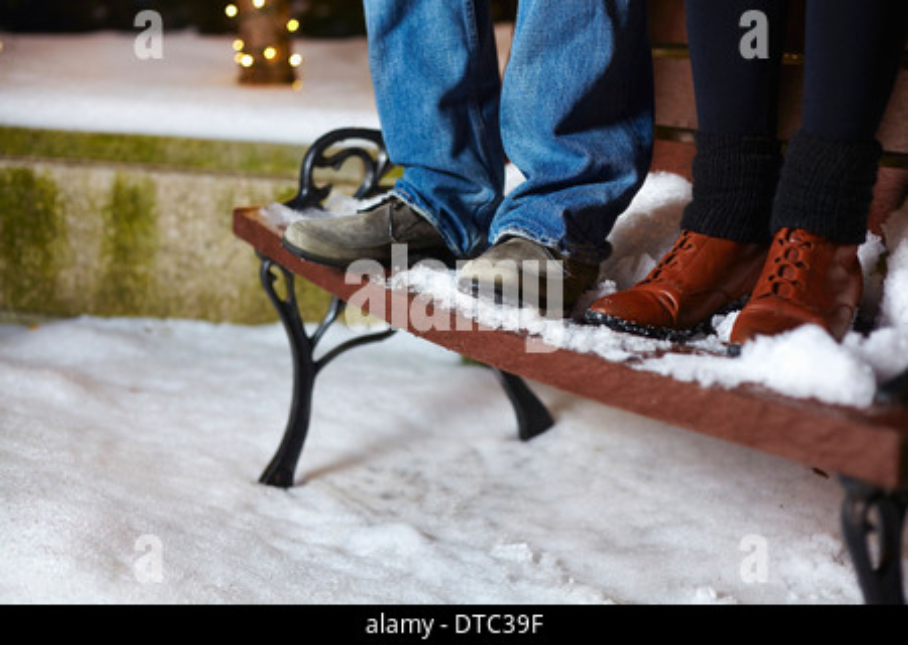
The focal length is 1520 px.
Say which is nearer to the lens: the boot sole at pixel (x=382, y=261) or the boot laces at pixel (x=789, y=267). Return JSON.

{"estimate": "boot laces"}

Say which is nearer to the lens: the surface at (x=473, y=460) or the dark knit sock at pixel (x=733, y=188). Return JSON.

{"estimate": "dark knit sock at pixel (x=733, y=188)"}

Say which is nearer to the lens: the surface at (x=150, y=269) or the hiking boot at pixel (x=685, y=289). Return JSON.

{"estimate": "hiking boot at pixel (x=685, y=289)"}

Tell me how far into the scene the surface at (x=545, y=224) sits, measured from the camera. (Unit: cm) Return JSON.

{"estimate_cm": 192.5}

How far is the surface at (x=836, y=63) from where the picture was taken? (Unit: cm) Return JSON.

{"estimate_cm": 166.9}

